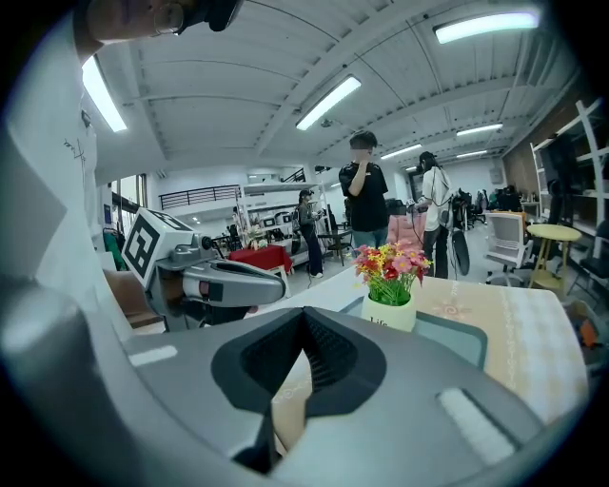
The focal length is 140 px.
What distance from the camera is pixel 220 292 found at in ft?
0.40

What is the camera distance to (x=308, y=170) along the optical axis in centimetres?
377.8

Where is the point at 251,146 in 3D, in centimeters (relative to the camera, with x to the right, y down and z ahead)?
(-120.7, -207.7, 280.4)

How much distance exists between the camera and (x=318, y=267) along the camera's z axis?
2431 mm

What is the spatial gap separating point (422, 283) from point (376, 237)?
3.141ft

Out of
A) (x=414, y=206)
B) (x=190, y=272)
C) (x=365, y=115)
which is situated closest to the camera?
(x=190, y=272)

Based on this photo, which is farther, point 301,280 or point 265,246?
point 301,280

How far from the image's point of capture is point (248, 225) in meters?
2.37

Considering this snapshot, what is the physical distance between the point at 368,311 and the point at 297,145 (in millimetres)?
3851

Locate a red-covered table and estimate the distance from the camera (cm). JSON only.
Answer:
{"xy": [259, 256], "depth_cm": 172.3}

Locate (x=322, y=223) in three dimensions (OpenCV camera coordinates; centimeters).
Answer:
(45.5, -42.1, 391.0)

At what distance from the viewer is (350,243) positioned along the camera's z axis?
307.4 cm

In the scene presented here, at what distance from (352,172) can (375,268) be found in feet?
3.74

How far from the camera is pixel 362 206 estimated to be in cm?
123.1

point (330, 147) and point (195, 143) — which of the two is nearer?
point (195, 143)

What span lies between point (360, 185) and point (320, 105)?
4.540 ft

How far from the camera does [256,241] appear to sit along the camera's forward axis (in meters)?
1.98

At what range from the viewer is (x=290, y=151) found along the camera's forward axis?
3479 mm
